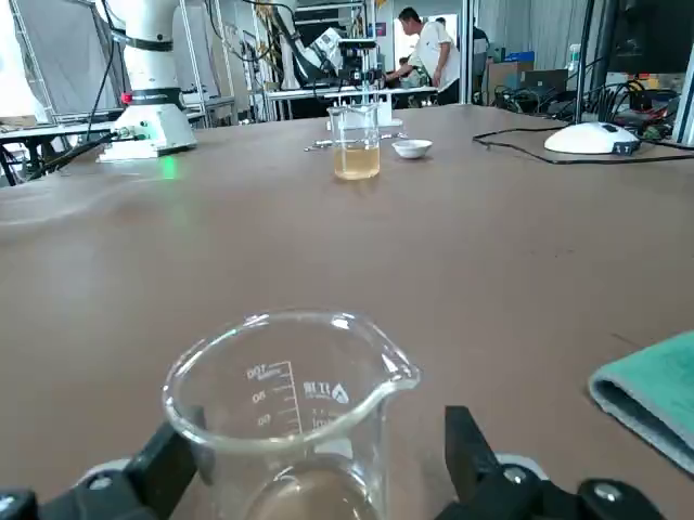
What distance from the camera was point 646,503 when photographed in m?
0.096

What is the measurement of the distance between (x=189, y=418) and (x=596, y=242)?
0.349 meters

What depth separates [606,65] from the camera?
1.247m

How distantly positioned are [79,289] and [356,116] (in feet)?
1.359

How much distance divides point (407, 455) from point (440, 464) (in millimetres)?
13

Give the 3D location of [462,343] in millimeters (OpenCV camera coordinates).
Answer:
(63, 46, 233)

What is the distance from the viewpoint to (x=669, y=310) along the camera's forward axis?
247mm

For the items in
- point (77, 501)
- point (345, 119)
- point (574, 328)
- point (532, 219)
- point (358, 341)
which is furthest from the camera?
point (345, 119)

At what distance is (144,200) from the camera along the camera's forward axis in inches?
23.72

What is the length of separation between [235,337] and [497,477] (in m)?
0.084

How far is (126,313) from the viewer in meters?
0.295

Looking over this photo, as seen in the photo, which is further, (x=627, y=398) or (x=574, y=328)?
(x=574, y=328)

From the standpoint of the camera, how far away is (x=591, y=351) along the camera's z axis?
21.8 cm

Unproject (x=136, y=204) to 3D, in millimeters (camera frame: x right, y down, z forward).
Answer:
(-301, -82, 592)

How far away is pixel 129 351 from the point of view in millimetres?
250

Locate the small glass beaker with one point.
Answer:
(287, 424)

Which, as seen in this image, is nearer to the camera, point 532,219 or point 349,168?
point 532,219

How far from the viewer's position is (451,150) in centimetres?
79.2
